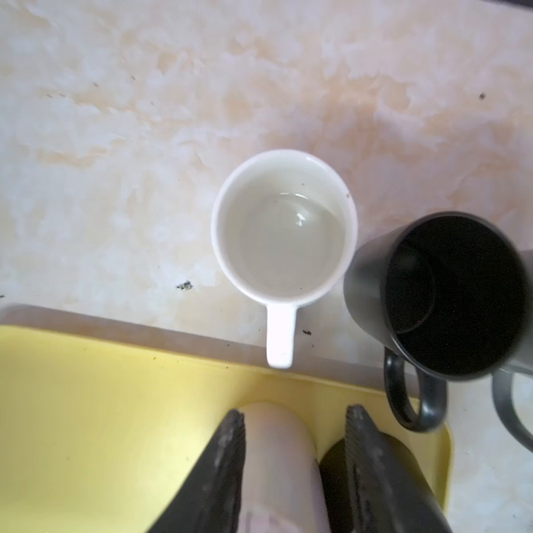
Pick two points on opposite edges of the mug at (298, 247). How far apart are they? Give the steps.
Physical size ≈ 7.7 cm
Edges: (231, 281), (357, 219)
Apparent size = sqrt((357 - 231)^2 + (281 - 219)^2) = 140 px
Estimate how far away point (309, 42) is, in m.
0.27
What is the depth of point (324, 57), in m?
0.27
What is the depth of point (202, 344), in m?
0.24
